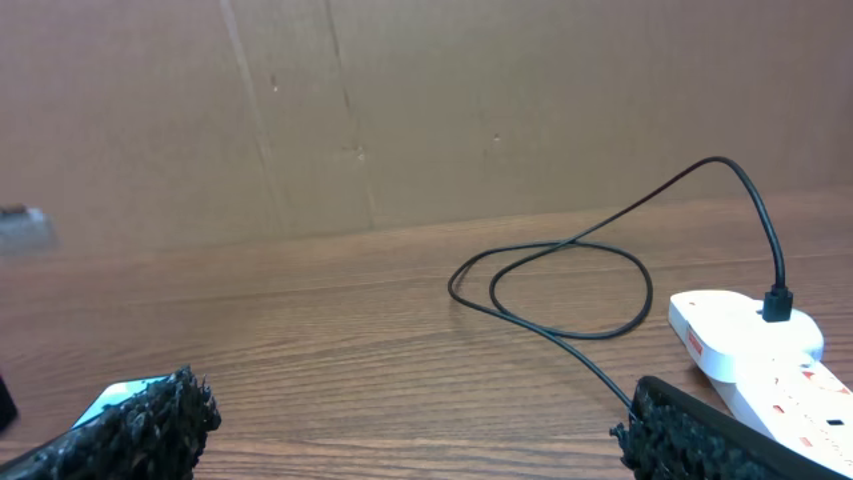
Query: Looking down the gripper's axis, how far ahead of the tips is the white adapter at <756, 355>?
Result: ~5.6 in.
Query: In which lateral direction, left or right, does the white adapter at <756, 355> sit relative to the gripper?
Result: Right.
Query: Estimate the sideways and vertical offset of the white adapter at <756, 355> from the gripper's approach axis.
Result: 8.2 in right and 4.2 in down.
